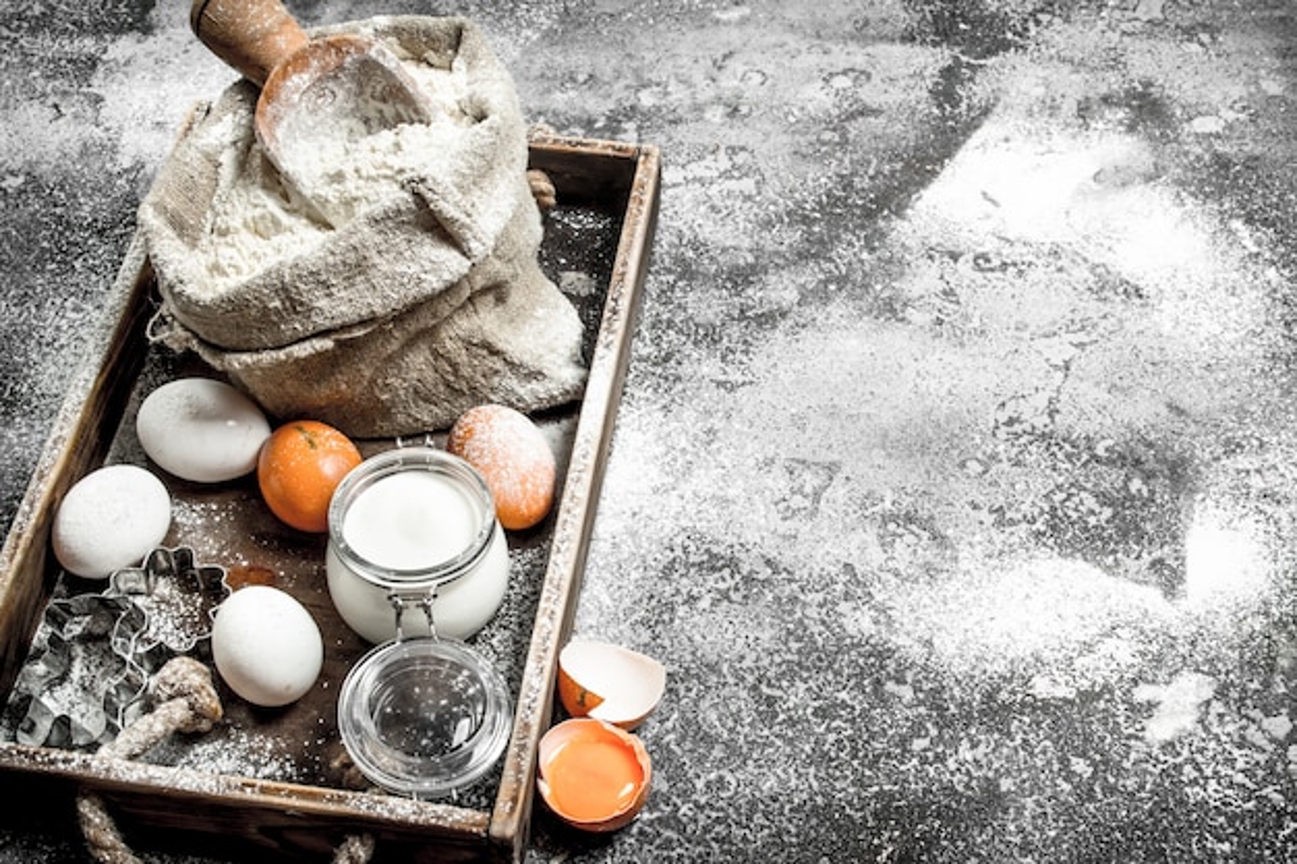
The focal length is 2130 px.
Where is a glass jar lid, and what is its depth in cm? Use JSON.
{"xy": [423, 715], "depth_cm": 91.8}
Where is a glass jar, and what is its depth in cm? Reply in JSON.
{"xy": [417, 620], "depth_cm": 91.9}
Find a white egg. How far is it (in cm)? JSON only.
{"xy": [202, 429], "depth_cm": 96.0}
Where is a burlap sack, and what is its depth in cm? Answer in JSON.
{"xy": [376, 270], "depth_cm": 91.1}
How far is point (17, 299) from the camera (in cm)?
111.4
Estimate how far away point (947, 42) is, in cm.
125.2
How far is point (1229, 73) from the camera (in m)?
1.23
